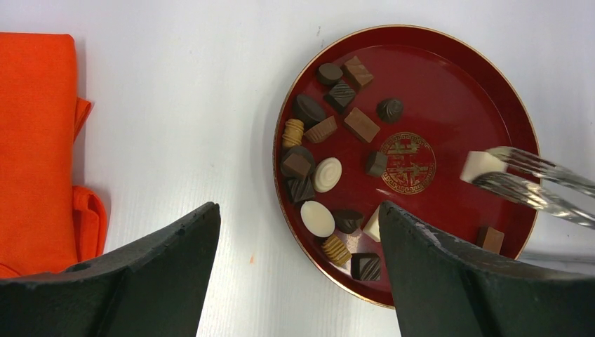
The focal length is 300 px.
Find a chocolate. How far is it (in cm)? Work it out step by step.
Position in the image: (358, 123)
Endpoints: (348, 115), (373, 136)
Apparent size = sqrt((373 - 348)^2 + (136 - 115)^2) = 33 px
Actual size: about 3.5 cm
Depth = focal length * actual size / apparent size = 300 * 3.5 / 33 = 31.8 cm
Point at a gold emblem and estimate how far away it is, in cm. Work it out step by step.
Position in the image: (408, 175)
Endpoints: (406, 132), (410, 194)
Apparent size = sqrt((410 - 406)^2 + (194 - 132)^2) = 62 px
Actual size: about 7.0 cm
Depth = focal length * actual size / apparent size = 300 * 7.0 / 62 = 33.9 cm
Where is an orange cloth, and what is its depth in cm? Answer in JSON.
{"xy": [52, 212], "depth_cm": 26.1}
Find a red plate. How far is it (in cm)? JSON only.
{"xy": [465, 116], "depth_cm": 35.7}
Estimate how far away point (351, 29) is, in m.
0.350
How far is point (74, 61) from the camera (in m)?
0.284
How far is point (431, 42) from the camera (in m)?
0.346
